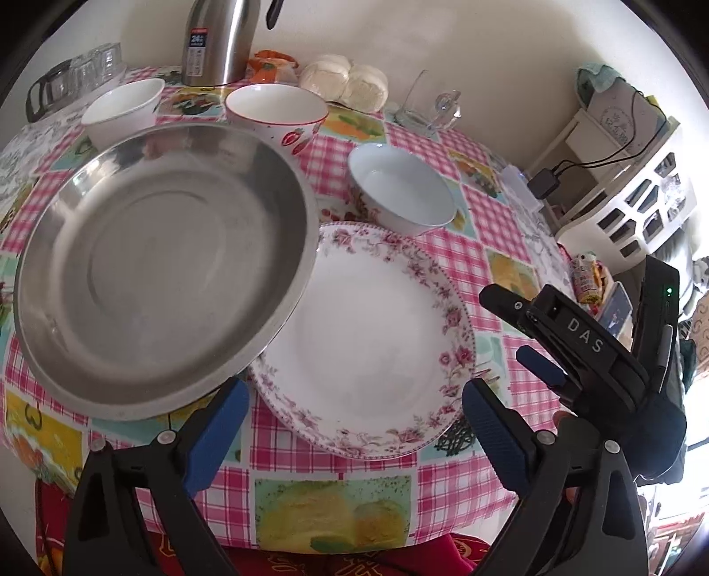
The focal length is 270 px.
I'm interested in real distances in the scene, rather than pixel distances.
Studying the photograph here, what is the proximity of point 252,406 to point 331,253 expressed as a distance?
0.13m

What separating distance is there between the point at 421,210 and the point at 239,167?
0.582 feet

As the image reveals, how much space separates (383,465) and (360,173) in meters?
0.25

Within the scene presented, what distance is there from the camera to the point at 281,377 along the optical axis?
16.8cm

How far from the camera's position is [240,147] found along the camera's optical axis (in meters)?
0.18

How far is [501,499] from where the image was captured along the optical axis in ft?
0.61

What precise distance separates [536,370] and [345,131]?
1.232 feet

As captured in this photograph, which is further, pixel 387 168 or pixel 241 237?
pixel 387 168

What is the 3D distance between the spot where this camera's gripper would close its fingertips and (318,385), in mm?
59

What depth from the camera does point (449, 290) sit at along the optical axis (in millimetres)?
229

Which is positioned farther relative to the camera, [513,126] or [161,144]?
[513,126]

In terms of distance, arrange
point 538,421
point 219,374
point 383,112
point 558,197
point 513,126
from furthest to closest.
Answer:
point 558,197 > point 513,126 > point 383,112 > point 538,421 > point 219,374

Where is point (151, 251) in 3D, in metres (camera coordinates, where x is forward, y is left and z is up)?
(0.148, 0.141, 0.037)

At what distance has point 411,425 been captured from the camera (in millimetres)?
181

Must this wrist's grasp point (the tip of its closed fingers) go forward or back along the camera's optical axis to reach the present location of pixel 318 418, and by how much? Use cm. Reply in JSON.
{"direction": "forward", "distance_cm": 3.4}

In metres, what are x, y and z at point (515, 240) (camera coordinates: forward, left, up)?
(0.369, -0.257, 0.102)

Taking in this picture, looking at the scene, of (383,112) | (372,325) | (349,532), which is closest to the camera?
(349,532)

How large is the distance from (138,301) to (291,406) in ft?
0.39

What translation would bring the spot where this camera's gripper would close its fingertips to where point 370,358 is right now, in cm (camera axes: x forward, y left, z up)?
(7.2, -1.3, -0.6)

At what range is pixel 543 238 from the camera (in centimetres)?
43.3

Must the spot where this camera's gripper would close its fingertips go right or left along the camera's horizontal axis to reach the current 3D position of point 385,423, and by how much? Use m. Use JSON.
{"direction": "right", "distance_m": 0.023}

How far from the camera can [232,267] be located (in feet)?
0.54

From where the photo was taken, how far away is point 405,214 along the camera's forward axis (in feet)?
0.84

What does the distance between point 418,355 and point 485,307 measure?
7.3cm

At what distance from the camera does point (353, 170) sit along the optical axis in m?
0.23

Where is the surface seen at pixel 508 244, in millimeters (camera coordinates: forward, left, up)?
(353, -231, 90)
